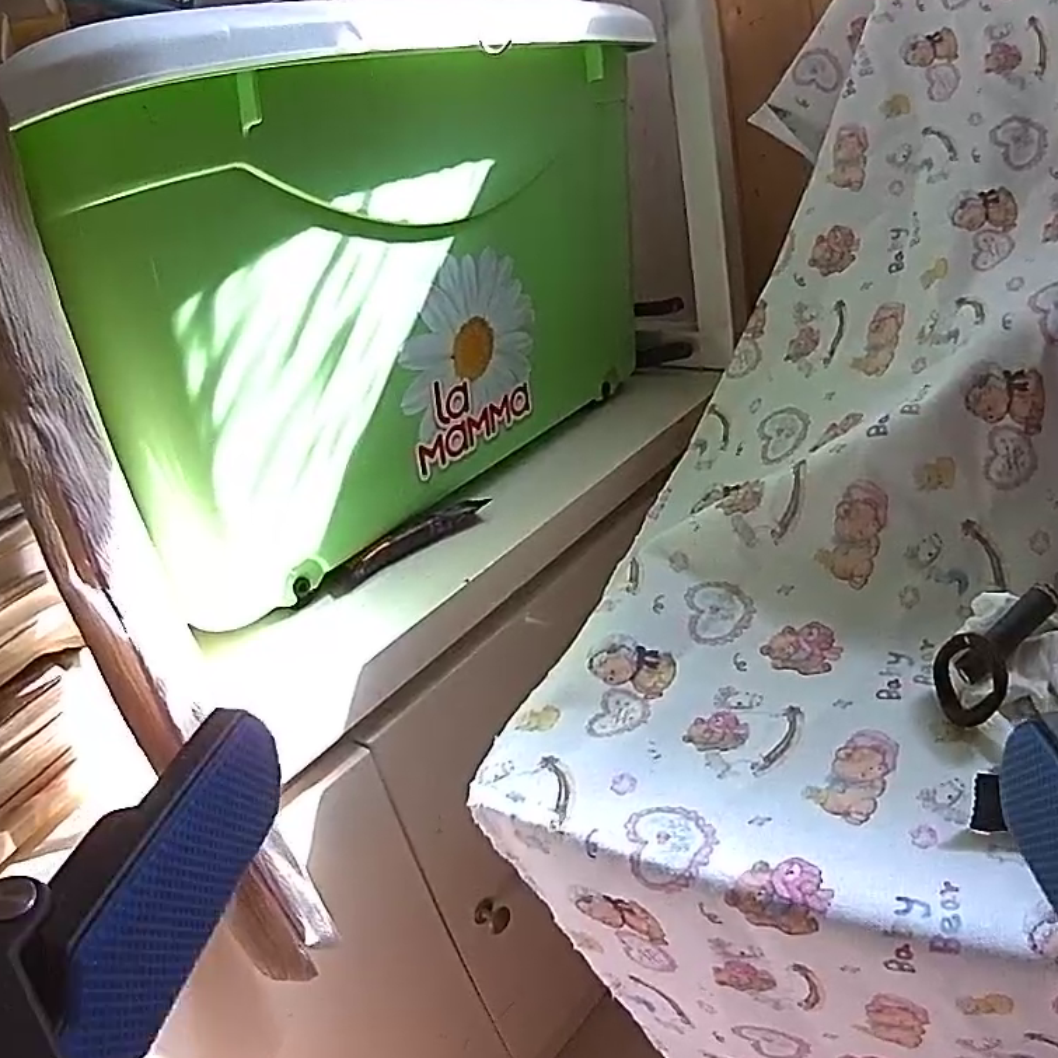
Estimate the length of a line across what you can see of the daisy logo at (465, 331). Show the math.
Physical size ~ 11.3 cm
Edges: (465, 255), (465, 454)
Apparent size = 454 - 255 = 199 px
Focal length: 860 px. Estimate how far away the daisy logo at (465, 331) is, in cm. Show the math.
Distance = focal length * physical size / apparent size = 860 * 11.3 / 199 = 48.8 cm
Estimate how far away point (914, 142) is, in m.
0.471
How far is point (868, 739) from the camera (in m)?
0.310
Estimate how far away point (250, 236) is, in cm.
32.8
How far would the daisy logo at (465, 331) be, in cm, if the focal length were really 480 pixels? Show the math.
Distance = focal length * physical size / apparent size = 480 * 11.3 / 199 = 27.3 cm
